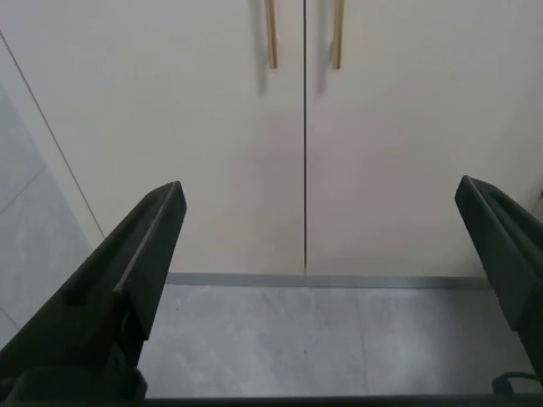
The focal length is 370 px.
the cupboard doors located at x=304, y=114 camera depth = 53.0 centimeters.
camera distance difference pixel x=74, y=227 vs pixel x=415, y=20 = 26.1 centimeters.
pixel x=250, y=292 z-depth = 86.0 centimeters.
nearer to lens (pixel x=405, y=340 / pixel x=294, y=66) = Pixel x=294, y=66.
